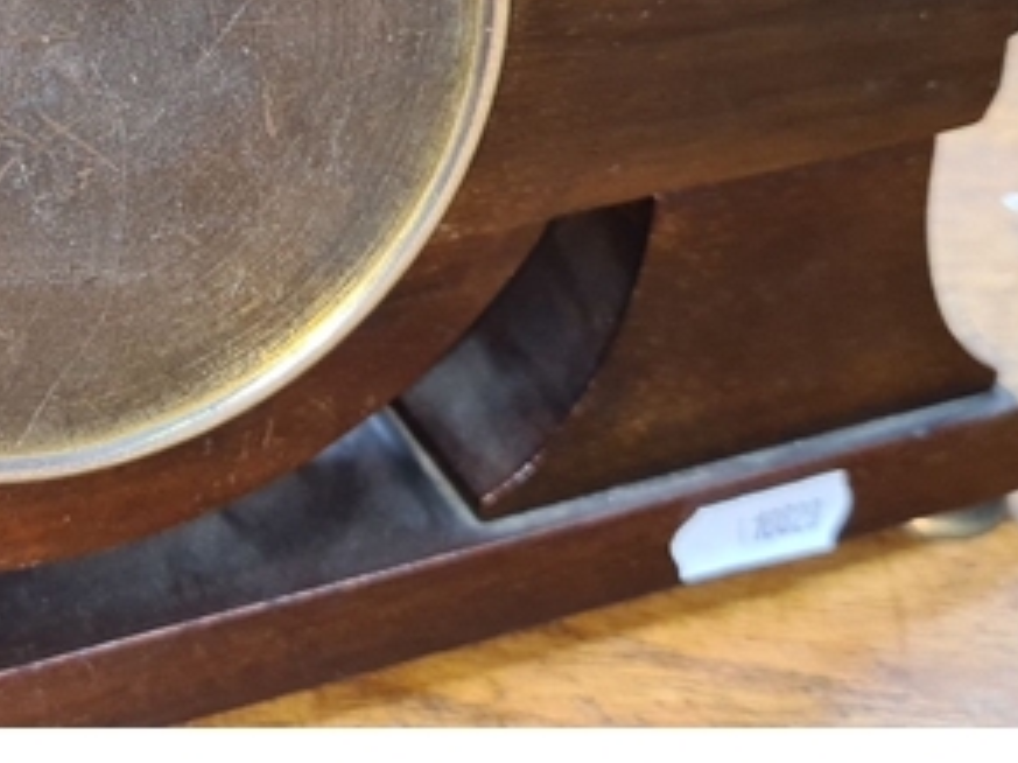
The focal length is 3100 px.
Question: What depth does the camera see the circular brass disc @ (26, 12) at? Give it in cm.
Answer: The circular brass disc @ (26, 12) sits about 27.0cm away.

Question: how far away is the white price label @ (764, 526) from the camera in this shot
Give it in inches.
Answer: The camera is 13.0in from the white price label @ (764, 526).

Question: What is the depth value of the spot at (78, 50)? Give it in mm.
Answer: I'd say 273mm.

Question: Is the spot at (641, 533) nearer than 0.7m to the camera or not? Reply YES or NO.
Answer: YES

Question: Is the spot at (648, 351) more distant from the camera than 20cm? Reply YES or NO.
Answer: YES

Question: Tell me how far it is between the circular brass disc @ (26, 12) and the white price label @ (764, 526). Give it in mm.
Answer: The distance is about 111mm.

